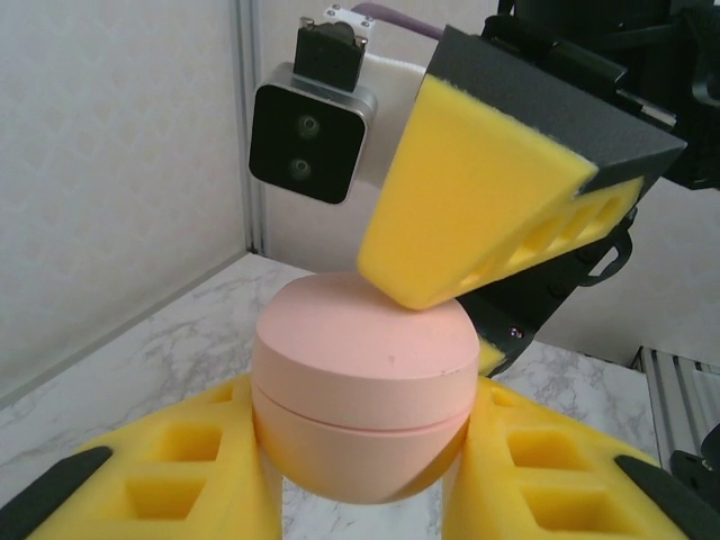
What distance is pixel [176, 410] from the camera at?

roughly 7.0 cm

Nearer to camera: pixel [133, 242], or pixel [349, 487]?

pixel [349, 487]

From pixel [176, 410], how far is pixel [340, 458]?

roughly 2.8 cm

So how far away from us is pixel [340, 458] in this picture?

roughly 6.2 cm

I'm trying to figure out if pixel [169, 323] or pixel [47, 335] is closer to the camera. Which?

pixel [47, 335]

